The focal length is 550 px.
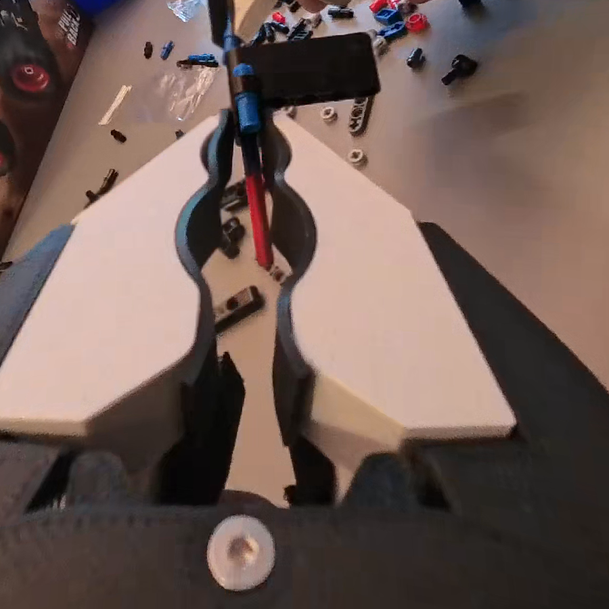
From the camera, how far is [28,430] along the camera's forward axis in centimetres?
6.5

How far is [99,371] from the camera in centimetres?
7.1

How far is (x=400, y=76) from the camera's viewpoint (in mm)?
254

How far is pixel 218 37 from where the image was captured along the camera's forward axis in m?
0.139

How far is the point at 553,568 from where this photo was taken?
0.058 meters

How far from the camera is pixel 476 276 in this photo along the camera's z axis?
0.089 m

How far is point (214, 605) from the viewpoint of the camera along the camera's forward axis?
0.053 m
